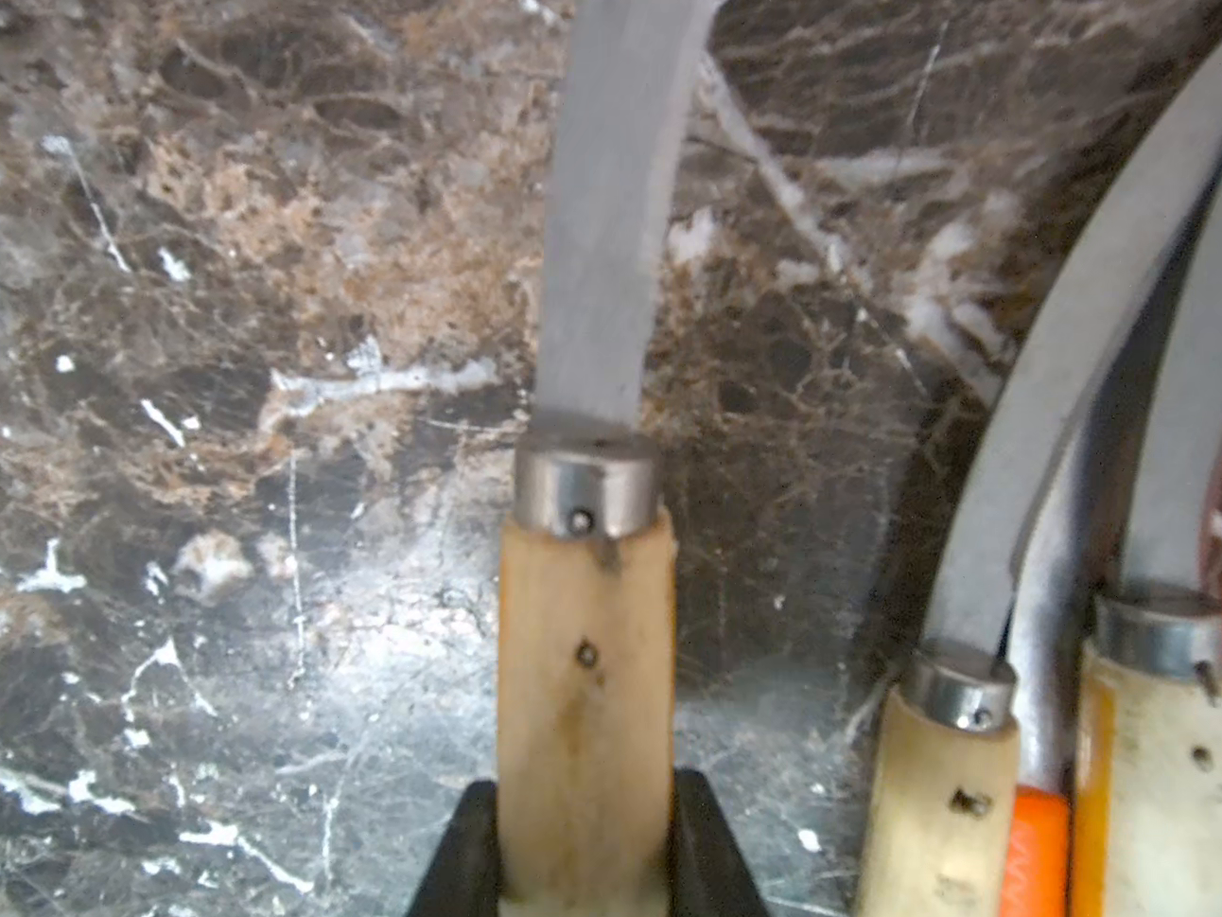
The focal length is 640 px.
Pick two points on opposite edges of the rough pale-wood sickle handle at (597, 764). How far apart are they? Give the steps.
True size ≈ 2.0 cm
Endpoints: (497, 763), (671, 765)
Apparent size = √((671 − 497)² + (765 − 763)²) = 174 px
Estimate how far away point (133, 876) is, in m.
0.14
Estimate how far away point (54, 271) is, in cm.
11.7
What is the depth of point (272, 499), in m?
0.12
